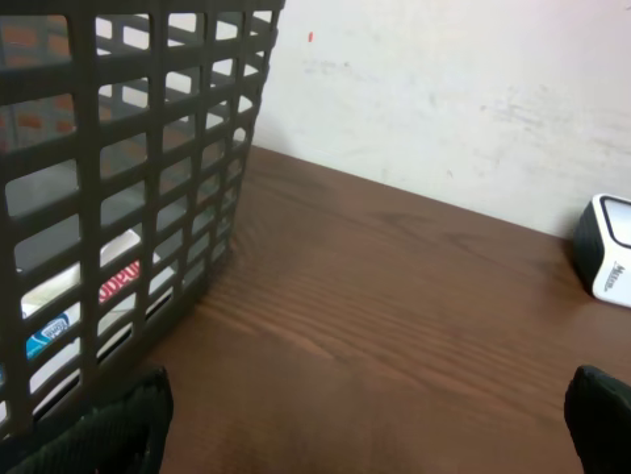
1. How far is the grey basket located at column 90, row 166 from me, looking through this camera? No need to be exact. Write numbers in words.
fifteen centimetres
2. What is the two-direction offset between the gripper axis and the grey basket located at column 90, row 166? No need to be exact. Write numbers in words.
left by ten centimetres, up by three centimetres
